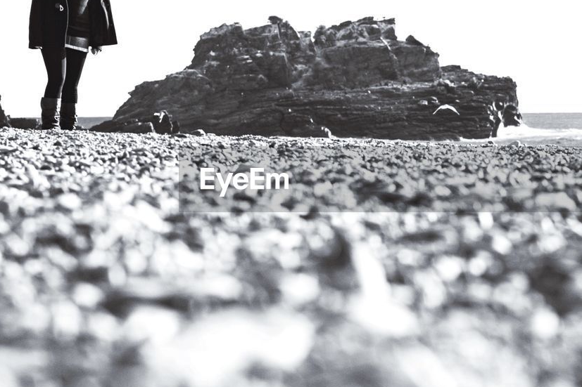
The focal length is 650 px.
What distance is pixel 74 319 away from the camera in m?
2.12

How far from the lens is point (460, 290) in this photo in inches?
97.9

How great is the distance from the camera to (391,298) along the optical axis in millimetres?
2340

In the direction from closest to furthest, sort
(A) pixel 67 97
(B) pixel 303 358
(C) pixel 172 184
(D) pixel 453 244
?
(B) pixel 303 358 → (D) pixel 453 244 → (C) pixel 172 184 → (A) pixel 67 97

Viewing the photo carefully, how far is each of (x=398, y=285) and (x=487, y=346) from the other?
2.01ft

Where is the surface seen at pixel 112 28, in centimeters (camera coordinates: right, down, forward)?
(-308, -286, 1132)

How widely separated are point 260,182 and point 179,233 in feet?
6.75

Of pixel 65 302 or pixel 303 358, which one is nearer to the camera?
pixel 303 358

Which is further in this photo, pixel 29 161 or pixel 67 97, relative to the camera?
pixel 67 97

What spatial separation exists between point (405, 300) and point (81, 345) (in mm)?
1122

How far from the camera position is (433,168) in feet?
20.1

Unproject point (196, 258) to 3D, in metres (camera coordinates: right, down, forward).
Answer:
(-0.41, 0.28, 2.89)

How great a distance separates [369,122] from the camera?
7941 cm

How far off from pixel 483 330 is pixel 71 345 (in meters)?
1.28

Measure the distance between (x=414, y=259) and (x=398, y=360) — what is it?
1.14 m

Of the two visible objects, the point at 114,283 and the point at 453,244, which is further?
the point at 453,244

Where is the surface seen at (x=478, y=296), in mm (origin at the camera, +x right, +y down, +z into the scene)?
(696, 383, 2396)

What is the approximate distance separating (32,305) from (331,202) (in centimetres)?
219

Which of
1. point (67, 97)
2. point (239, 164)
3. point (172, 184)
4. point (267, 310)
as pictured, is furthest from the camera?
point (67, 97)

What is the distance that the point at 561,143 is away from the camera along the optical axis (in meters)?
37.3

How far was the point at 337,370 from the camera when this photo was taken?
1684mm

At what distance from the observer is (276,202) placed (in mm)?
4002

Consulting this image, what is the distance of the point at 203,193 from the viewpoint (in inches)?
175
